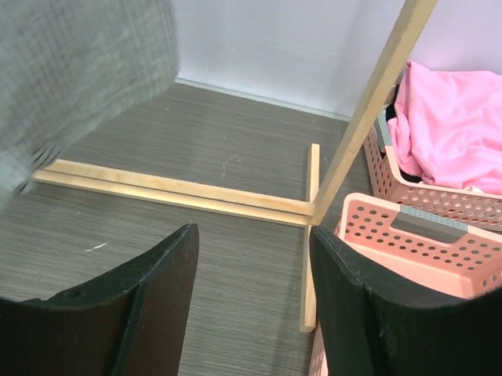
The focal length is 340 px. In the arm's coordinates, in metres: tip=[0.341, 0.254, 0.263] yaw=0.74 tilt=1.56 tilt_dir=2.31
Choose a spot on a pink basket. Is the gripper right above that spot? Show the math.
Pink basket: at (501, 213)
Where the gripper would land: (225, 365)
Gap right in the picture ≈ 0.356 m
Gap up in the picture ≈ 0.180 m
Picture right, in the arm's axes = (cos(yaw), sin(yaw)) = (cos(0.74), sin(0.74)) = (0.738, 0.674)
Picture up, in the arm's axes = (-sin(yaw), cos(yaw)) = (-0.674, 0.738)
Move = gap right · picture right + gap up · picture up = 0.356 · (0.738, 0.674) + 0.180 · (-0.674, 0.738) = (0.141, 0.373) m
New position = tip + move = (0.341, 0.254) + (0.141, 0.373) = (0.482, 0.627) m
Distance to move = √(0.141² + 0.373²) = 0.399 m
Lined up (within 0.02 m)? 0.399 ≥ 0.02, so no
